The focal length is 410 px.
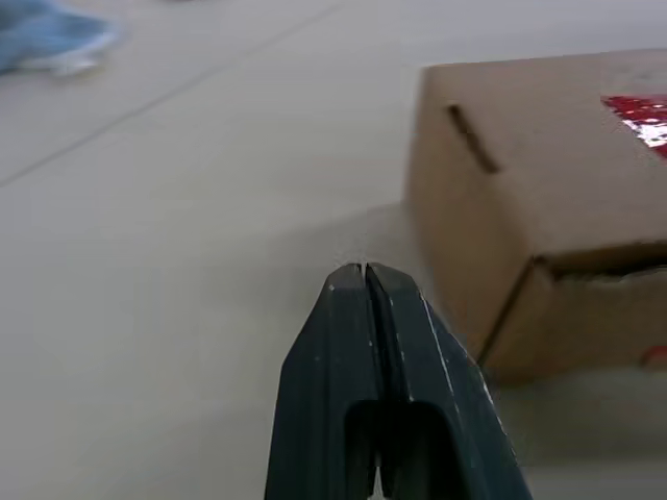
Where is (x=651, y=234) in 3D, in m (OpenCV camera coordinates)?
(0.073, -0.004, 0.092)

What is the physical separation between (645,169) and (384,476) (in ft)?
0.36

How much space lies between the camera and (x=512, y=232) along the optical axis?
0.327 ft

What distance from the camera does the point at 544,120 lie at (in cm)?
13.3

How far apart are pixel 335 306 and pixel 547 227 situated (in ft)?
0.19

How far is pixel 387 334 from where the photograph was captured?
6.7 centimetres

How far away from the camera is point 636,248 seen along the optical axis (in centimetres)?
9.1

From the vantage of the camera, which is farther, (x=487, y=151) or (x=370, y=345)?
(x=487, y=151)

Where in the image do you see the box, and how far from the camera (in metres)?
(541, 198), 0.104 metres

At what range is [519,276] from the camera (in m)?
0.10

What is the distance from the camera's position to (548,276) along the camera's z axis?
0.297 feet

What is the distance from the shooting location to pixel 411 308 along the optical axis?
2.74 inches

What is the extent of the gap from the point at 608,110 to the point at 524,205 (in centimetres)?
6.6

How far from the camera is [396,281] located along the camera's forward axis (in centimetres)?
7.6

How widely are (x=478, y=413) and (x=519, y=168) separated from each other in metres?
0.08

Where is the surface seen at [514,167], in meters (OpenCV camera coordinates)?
(0.051, -0.024, 0.115)

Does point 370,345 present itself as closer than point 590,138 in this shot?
Yes

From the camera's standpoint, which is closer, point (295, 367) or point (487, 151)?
point (295, 367)
